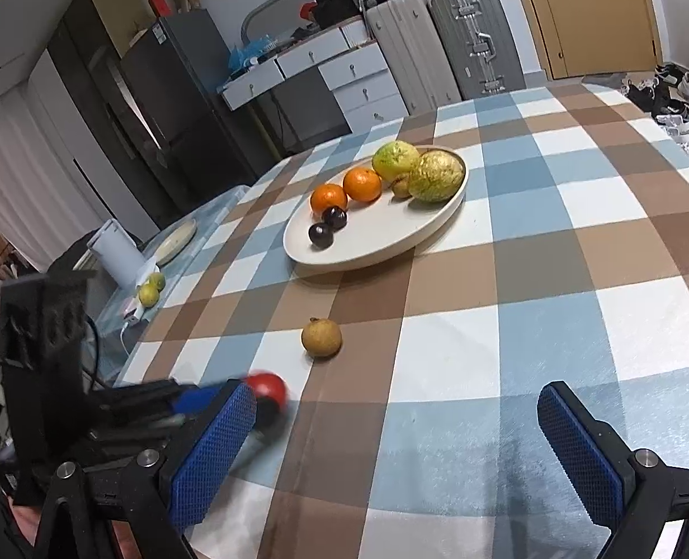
### Camera-to-point at <413, 240> range? Answer in cm. Just the number.
26.7

### What is the direct line distance between the point at <245, 137> and the point at <447, 246>? Answer in cm. Just the number.
222.6

### The point at <360, 237> or the point at <447, 246>: which one is farther away from the camera?
point at <360, 237>

### What is the Euclidean distance between the point at <360, 237> and the point at <301, 434>? Answer in cm. Just the number.
19.6

### Which is farther away in this picture, the point at <245, 137> or the point at <301, 434>?
point at <245, 137>

### From where the camera stands, is the point at <141, 102> or the point at <408, 472> closer?
point at <408, 472>

